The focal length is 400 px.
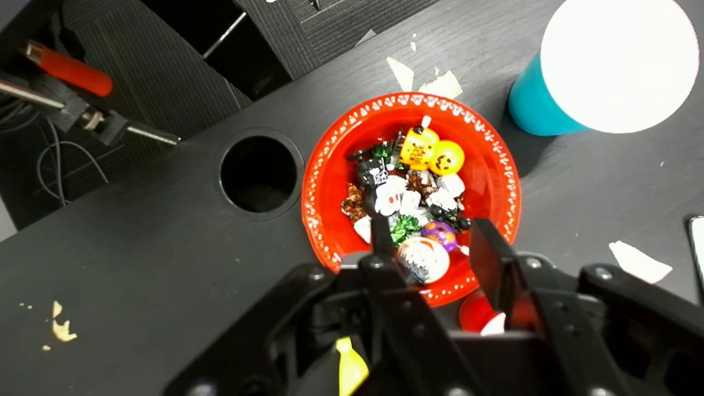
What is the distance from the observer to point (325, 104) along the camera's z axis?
15.05 inches

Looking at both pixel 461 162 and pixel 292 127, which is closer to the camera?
pixel 461 162

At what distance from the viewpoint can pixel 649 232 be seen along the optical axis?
370mm

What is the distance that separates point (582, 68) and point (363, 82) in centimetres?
18.6

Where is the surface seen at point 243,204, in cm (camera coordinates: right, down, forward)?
(-10.6, 0.6, 38.7)

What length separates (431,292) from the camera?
0.32 metres

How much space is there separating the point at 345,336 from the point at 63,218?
390 mm

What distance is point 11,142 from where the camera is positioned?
1211mm

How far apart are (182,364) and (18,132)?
48.64 inches

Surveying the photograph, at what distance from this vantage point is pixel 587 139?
14.73 inches

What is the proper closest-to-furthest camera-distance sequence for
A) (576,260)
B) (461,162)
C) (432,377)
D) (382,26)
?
(432,377)
(461,162)
(576,260)
(382,26)

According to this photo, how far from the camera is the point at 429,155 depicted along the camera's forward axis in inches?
13.21

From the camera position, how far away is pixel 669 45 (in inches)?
10.09

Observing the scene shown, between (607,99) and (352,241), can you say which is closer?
(607,99)

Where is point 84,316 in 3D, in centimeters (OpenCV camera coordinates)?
(-25.9, 11.3, 38.8)

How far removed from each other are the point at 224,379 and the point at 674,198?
43.2 cm

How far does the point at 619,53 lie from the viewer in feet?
0.85

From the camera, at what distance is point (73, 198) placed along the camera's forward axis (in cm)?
119.8

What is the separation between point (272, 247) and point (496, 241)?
27.1 centimetres

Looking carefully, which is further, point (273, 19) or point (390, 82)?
point (273, 19)

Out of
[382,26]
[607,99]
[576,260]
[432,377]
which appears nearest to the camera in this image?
[432,377]

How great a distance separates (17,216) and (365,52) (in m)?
1.32

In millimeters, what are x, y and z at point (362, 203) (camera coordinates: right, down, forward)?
(6, 4, 345)
